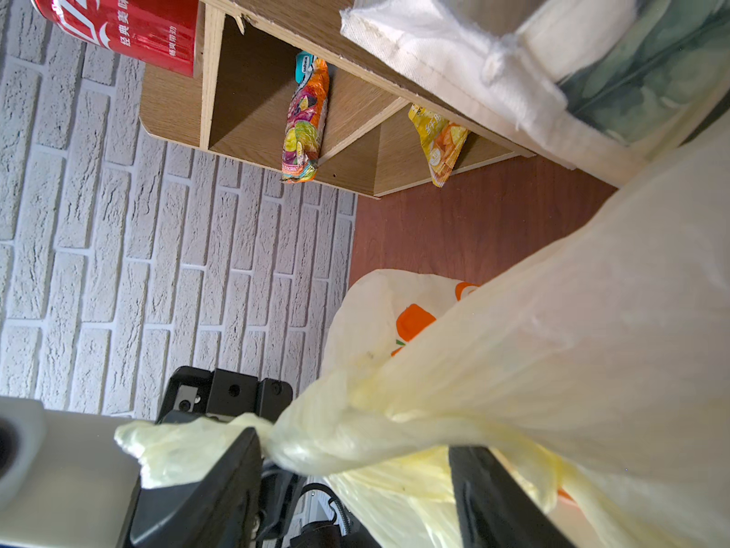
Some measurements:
Calculate the distance from the point at (x=540, y=129) to the point at (x=48, y=64). Answer in centimetres.
=> 76.0cm
What's the 3D distance the point at (x=488, y=148) to the point at (x=518, y=507), in centimetres?
=> 37.2cm
How much distance separates the camera from the point at (x=518, y=507), in centimetres?
=> 6.4cm
